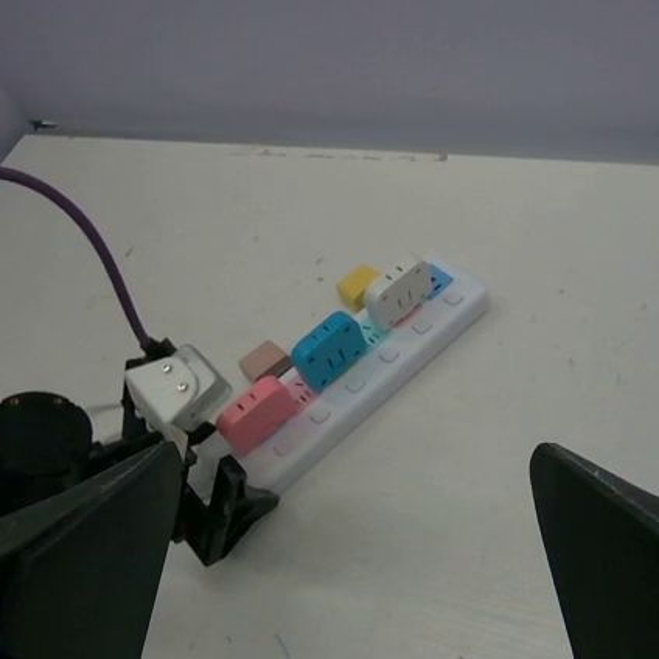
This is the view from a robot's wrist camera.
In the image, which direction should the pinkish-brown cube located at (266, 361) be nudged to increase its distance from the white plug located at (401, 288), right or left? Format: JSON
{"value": "left"}
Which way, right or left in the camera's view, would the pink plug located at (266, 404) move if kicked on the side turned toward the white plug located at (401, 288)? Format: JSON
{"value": "left"}
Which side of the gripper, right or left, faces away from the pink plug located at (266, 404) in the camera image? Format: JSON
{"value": "right"}
